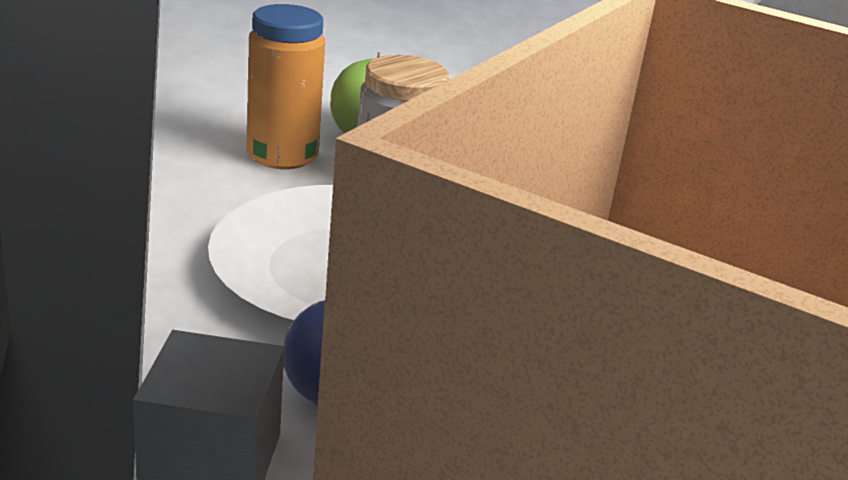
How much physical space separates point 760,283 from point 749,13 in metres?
0.375

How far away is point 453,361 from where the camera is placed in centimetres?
48.4

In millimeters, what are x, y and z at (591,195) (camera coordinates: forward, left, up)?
(779, -123, 33)

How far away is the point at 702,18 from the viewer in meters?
0.737

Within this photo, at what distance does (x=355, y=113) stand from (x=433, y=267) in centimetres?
49.5

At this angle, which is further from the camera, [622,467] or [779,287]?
[622,467]

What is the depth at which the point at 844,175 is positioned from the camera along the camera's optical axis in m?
0.726

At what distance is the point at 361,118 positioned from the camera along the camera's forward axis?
87.5cm

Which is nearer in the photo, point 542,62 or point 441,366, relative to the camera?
point 441,366

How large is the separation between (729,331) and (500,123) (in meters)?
0.222

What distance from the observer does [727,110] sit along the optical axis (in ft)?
2.469

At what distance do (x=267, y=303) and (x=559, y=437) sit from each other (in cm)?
29.9

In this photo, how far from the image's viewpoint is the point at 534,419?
47.2cm

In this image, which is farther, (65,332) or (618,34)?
(65,332)

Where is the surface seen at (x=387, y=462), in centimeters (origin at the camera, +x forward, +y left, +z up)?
(53.4, 1.8, -11.2)

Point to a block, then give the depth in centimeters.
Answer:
[209,409], 54.1 centimeters

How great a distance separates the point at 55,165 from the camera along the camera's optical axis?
2453 millimetres

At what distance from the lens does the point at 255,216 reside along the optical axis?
2.681 ft
